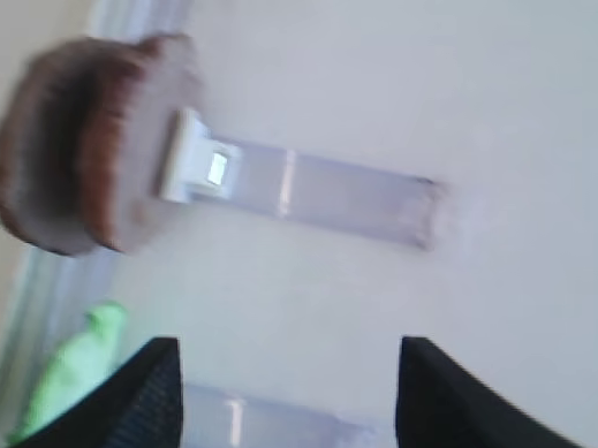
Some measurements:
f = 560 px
Compute the x-y correction (gripper frame, no approach) needed to point the gripper at the meat patties. -> 2.7 in left, 1.1 in up.
From the camera, how far is the meat patties? -> 7.5 in.
